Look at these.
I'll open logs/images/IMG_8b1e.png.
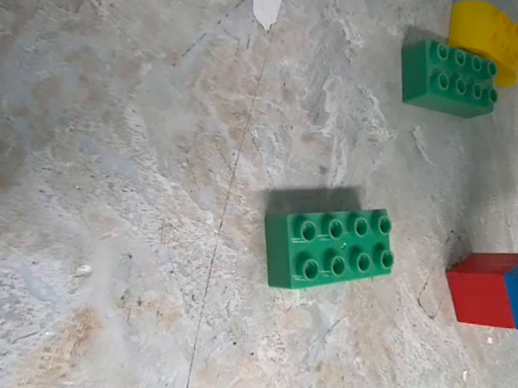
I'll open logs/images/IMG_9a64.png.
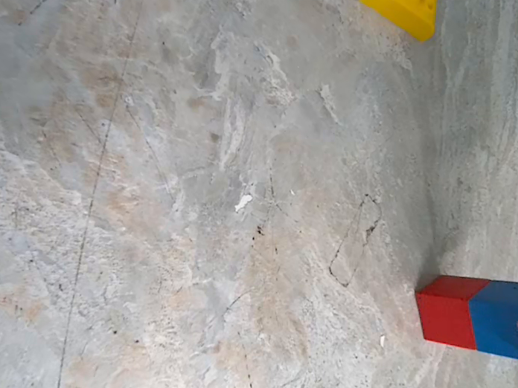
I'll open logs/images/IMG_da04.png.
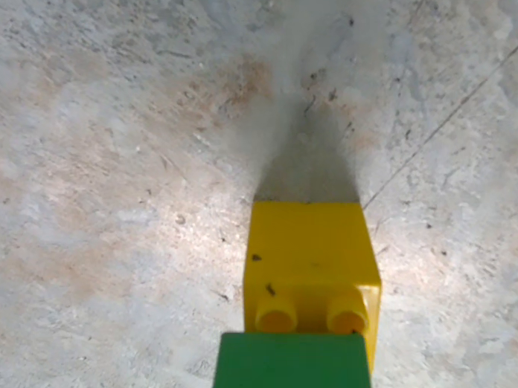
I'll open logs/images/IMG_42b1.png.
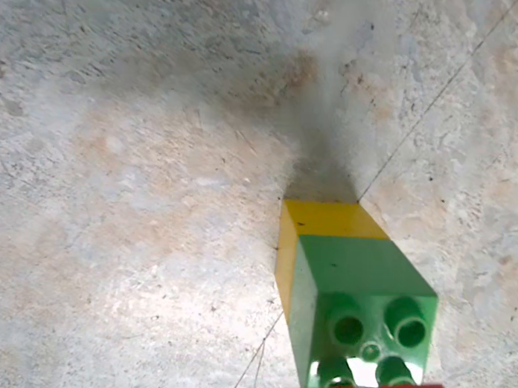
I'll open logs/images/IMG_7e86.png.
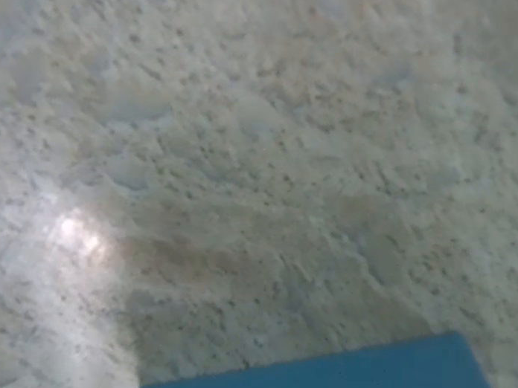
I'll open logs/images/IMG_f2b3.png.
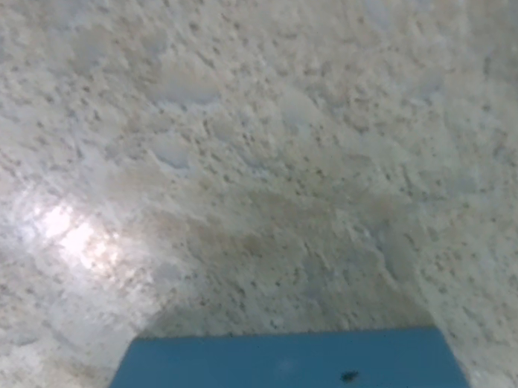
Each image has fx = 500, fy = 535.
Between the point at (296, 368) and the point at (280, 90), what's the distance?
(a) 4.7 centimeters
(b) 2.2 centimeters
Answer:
(a)
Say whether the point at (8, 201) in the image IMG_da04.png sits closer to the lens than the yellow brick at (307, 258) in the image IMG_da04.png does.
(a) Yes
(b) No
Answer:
(b)
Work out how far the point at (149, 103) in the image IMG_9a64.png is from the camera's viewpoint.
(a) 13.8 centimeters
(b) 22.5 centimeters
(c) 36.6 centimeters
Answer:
(b)
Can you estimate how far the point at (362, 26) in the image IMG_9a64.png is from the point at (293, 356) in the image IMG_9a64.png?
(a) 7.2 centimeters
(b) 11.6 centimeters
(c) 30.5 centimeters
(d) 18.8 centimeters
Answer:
(d)
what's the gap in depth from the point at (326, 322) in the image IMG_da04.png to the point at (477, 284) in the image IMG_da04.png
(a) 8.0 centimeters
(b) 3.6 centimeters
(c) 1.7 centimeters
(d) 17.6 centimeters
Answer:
(b)
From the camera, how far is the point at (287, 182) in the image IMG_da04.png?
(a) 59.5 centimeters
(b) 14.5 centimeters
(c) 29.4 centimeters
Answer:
(b)
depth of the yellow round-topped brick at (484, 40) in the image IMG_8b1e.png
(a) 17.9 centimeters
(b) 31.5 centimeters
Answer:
(b)
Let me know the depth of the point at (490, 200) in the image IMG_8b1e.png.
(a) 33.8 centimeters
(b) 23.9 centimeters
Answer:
(a)
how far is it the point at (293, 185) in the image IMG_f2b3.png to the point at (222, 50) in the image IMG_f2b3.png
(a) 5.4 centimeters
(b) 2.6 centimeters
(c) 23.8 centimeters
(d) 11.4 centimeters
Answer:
(b)
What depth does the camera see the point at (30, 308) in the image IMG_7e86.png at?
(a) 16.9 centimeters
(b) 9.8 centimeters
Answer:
(b)
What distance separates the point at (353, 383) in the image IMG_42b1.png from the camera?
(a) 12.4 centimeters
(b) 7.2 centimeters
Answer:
(a)
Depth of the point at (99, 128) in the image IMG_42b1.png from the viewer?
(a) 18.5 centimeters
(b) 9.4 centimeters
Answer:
(a)
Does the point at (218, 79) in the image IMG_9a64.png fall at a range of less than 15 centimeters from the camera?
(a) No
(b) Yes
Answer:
(a)
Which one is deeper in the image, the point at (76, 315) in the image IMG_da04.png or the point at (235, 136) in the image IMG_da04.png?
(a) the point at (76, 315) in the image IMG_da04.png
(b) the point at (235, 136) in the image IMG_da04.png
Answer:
(a)
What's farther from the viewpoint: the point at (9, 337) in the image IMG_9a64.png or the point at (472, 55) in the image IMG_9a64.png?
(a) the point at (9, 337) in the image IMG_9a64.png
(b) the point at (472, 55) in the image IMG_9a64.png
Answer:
(b)
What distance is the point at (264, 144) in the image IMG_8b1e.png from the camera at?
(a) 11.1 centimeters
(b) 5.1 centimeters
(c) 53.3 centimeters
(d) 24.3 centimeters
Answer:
(d)
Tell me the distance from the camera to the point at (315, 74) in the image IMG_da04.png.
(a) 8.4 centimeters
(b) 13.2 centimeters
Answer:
(b)
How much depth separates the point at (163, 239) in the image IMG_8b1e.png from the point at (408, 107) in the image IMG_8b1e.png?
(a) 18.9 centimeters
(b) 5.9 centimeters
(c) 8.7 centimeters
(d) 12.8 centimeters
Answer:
(c)
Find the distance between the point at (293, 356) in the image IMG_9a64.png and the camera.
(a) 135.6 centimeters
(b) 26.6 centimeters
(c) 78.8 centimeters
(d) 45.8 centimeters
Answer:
(b)
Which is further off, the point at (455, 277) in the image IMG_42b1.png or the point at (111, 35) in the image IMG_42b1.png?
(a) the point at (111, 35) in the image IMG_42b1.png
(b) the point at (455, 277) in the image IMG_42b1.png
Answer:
(b)
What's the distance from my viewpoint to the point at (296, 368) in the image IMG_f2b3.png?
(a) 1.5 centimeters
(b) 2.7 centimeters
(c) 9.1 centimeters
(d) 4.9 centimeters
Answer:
(c)
